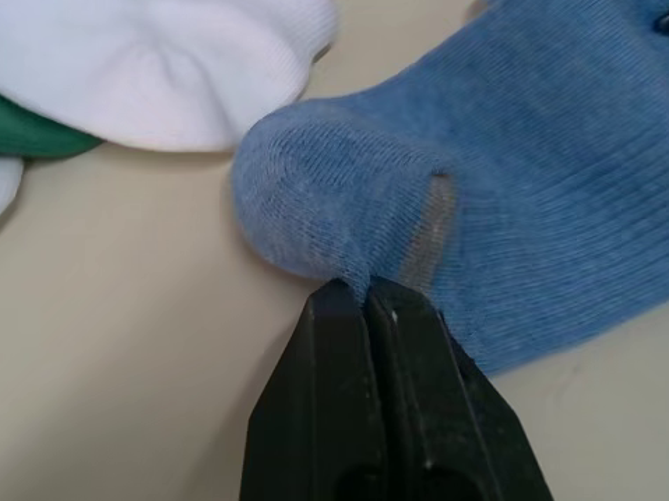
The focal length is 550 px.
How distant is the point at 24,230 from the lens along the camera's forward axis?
110 mm

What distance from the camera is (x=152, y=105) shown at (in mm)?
123

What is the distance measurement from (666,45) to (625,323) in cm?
10.1

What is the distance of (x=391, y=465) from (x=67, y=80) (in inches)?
4.25

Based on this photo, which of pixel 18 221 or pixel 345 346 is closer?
pixel 345 346

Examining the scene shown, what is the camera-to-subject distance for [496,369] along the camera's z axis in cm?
10.5

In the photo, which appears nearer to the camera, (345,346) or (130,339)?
(345,346)

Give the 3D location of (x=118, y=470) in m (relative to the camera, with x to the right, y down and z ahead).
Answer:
(-0.035, 0.035, 0.087)

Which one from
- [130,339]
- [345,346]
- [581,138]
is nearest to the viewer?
[345,346]

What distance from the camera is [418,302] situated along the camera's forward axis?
0.275 feet

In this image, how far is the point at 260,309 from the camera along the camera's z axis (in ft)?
0.351

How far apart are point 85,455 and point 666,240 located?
12.2 centimetres

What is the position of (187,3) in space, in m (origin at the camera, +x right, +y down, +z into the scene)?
(-0.040, -0.066, 0.145)

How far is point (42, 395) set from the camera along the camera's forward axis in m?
0.092

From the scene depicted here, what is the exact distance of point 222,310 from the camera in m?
0.106

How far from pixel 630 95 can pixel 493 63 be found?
31 millimetres

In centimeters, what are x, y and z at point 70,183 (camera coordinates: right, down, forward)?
(-5.8, -1.5, 11.8)

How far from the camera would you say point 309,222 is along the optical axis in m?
0.097

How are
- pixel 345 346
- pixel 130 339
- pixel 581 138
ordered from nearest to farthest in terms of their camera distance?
pixel 345 346 < pixel 130 339 < pixel 581 138

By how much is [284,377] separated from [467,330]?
0.152ft

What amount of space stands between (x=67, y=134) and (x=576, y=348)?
117 mm

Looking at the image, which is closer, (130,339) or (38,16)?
(130,339)

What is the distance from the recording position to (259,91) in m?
0.136
